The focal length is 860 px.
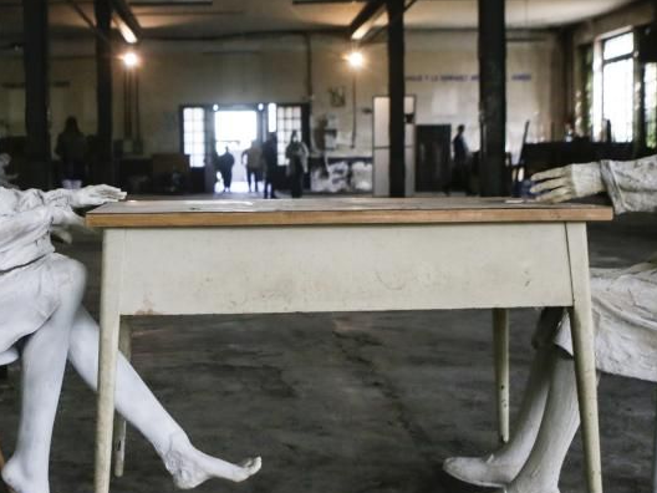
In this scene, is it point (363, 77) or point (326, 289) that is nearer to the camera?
point (326, 289)

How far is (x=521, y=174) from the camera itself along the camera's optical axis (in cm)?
1696

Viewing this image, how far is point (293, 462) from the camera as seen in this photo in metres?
2.59

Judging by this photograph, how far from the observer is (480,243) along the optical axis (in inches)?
75.5

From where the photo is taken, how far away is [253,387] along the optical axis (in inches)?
136

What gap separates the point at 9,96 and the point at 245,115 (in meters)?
5.93

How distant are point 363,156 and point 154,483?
1878 cm

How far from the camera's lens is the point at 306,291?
74.2 inches

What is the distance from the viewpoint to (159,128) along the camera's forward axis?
21.1 metres

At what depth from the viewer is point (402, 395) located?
3.37 m

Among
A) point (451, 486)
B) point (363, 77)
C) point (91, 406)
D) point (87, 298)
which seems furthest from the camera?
point (363, 77)

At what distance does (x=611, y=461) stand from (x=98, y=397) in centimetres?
160

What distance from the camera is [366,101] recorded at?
2135cm

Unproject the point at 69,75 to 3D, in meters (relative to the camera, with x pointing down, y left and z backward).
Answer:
(-4.28, 6.48, -20.76)

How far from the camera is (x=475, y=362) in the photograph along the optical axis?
12.9 feet

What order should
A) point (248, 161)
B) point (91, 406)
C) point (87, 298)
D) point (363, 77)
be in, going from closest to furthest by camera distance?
point (91, 406) < point (87, 298) < point (248, 161) < point (363, 77)

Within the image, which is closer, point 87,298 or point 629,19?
point 87,298

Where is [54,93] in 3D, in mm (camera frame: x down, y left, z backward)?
(-3827, 6883, -20847)

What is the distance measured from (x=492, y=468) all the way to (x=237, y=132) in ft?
64.1

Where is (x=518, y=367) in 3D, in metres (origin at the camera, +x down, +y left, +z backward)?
(0.53, -0.83, -3.93)

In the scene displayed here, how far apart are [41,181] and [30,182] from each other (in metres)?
0.26

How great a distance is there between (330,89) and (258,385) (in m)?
18.2

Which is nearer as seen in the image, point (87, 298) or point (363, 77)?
point (87, 298)
